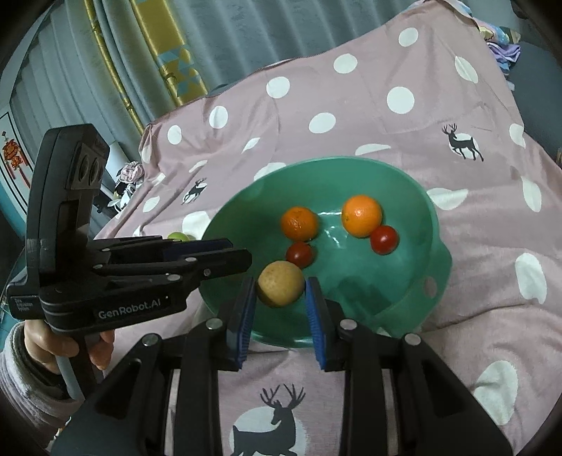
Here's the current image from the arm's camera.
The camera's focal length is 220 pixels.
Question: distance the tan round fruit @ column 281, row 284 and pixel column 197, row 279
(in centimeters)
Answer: 5.1 centimeters

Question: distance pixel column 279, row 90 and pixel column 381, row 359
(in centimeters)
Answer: 62.2 centimeters

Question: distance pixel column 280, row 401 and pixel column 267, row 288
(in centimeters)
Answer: 11.5 centimeters

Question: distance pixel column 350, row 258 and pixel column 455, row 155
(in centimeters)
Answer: 29.6 centimeters

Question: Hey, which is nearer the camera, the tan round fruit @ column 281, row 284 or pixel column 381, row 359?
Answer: Pixel column 381, row 359

